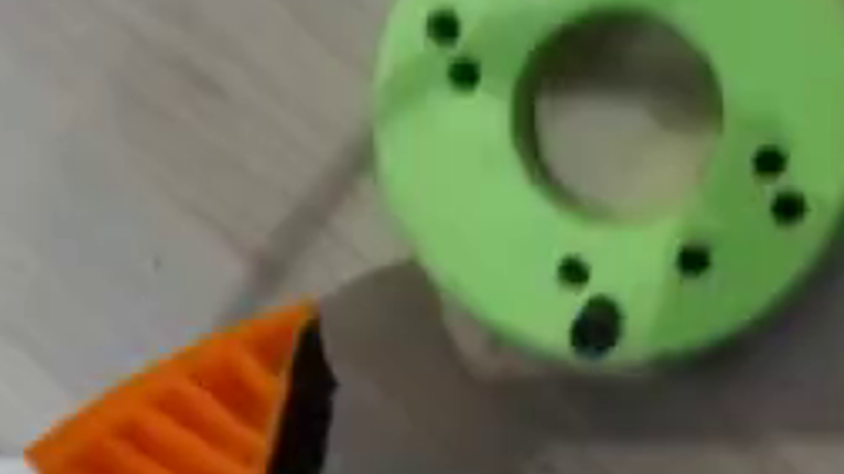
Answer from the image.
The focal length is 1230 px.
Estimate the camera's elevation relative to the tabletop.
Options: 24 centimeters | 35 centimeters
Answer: 24 centimeters
